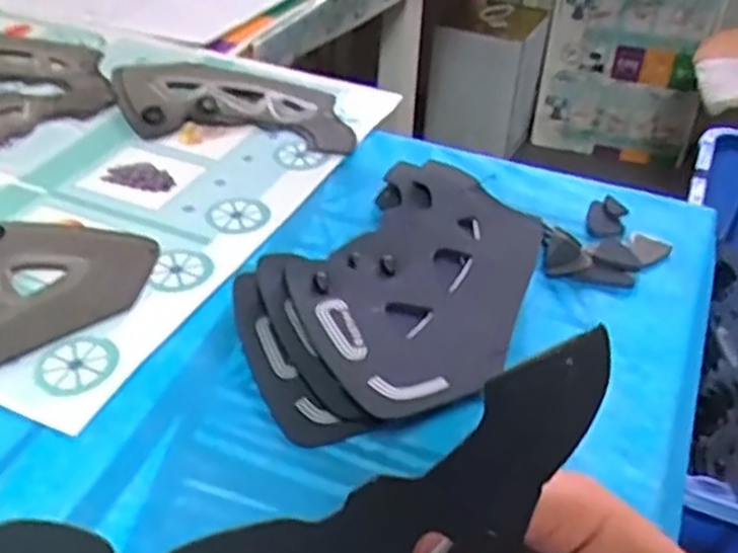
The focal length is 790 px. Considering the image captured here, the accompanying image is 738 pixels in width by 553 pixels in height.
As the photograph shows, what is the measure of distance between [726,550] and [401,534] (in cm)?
49.0

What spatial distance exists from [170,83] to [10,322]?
0.967ft

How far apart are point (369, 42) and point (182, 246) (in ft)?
2.634

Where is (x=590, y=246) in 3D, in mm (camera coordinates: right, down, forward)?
(134, -18, 477)

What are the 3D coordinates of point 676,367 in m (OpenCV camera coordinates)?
(0.160, 0.047, 0.410)

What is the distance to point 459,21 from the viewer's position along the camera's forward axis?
2.271m

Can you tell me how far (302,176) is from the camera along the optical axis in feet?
1.770

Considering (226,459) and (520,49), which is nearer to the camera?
(226,459)

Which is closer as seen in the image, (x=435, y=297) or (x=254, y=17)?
(x=435, y=297)

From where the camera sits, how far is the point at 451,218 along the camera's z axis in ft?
1.540

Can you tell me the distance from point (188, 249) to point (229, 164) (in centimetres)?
10.5

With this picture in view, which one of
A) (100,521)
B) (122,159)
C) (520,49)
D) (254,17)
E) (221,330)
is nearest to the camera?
(100,521)

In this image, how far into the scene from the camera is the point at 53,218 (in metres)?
0.493

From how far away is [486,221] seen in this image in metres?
0.468

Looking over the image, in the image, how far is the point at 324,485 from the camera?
0.341 m

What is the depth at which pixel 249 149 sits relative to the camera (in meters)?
0.572

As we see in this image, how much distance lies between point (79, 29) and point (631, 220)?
0.542m

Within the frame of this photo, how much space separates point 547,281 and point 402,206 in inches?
3.90

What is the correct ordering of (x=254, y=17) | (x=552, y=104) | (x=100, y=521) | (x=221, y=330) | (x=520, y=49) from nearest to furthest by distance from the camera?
(x=100, y=521), (x=221, y=330), (x=254, y=17), (x=520, y=49), (x=552, y=104)

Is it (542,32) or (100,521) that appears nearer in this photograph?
(100,521)

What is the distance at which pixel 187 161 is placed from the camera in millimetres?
558

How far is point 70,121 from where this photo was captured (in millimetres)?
599

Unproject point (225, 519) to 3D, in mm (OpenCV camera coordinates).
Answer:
(-60, 101, 329)
